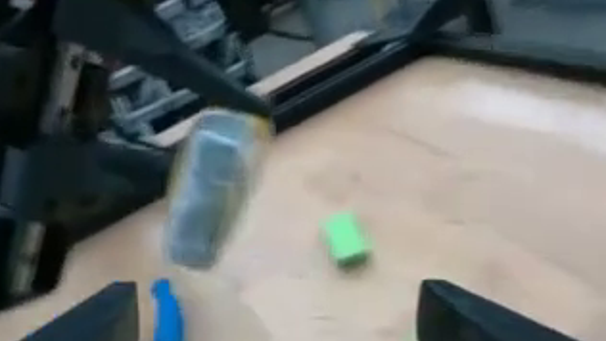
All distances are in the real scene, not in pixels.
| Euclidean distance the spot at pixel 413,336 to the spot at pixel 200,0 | 79 inches |
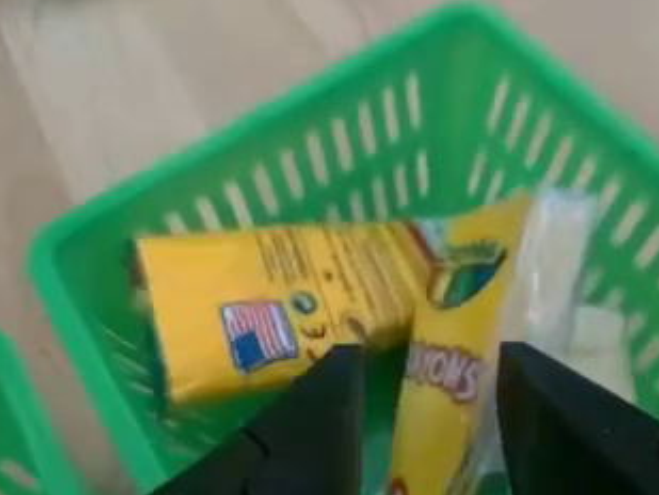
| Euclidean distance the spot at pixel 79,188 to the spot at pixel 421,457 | 6 inches |
